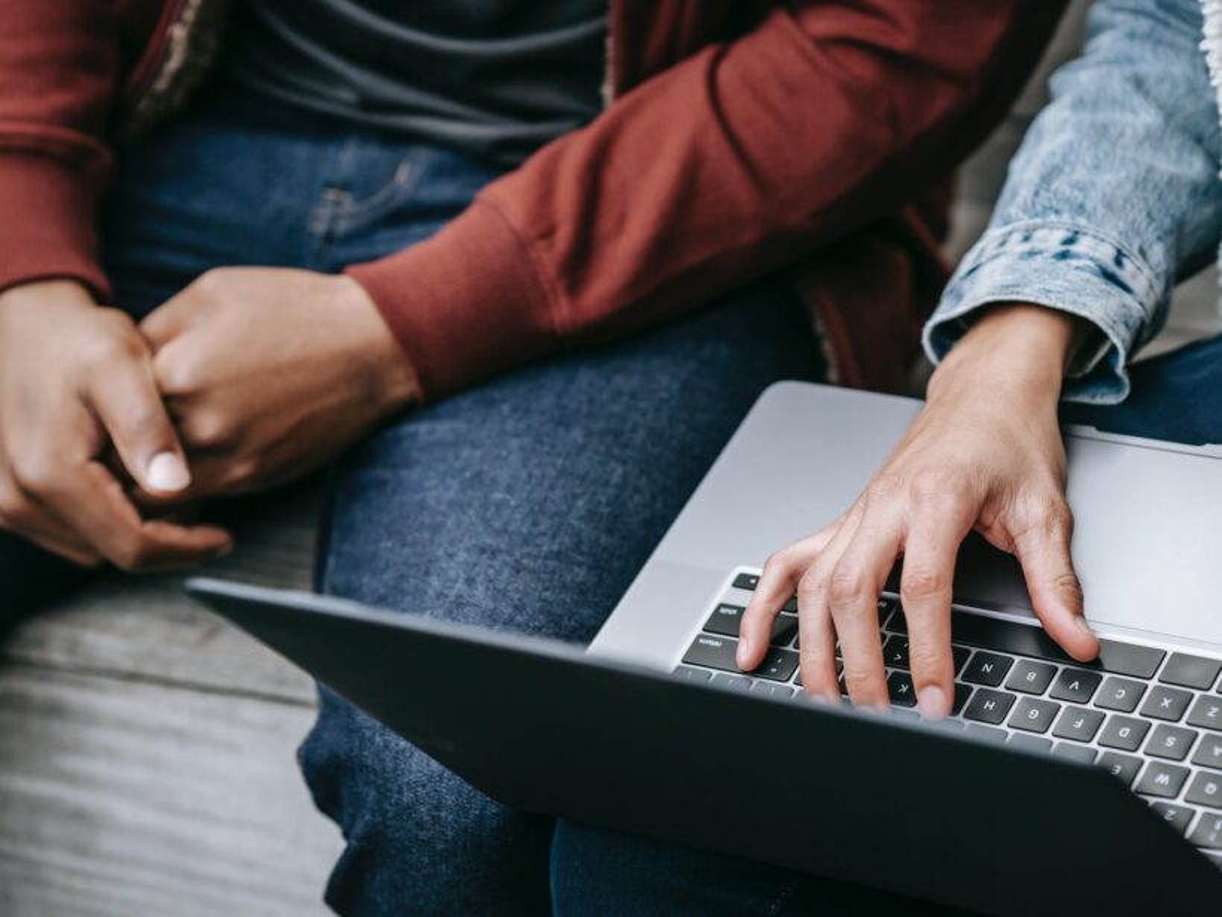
How broad is the denim jacket cuff at (1057,287) in centimetres? roughly 9.7cm
How long is the laptop key at (1048,647) from one end to the other in centimetres? roughly 8.6cm
Say how far the denim jacket cuff at (1057,287) is from the laptop key at (1048,647). Report lengths in centimetres. roughly 19.9cm
